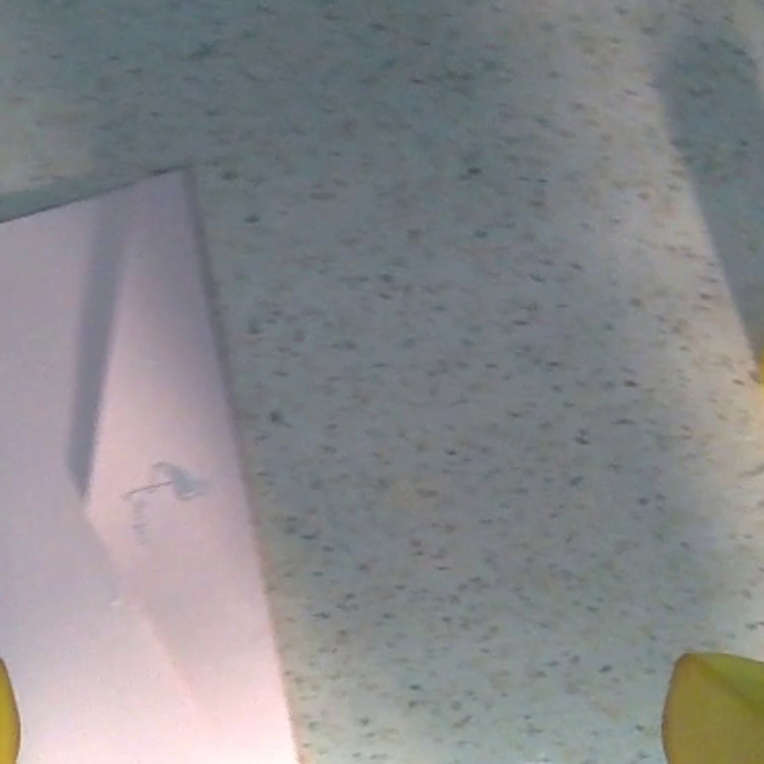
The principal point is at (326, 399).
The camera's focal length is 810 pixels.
Question: How would the fingertips need to move, in millimeters along the camera axes x right, y up, z forward, to reach the envelope? Give x, y, z.
Answer: [-90, 49, 195]

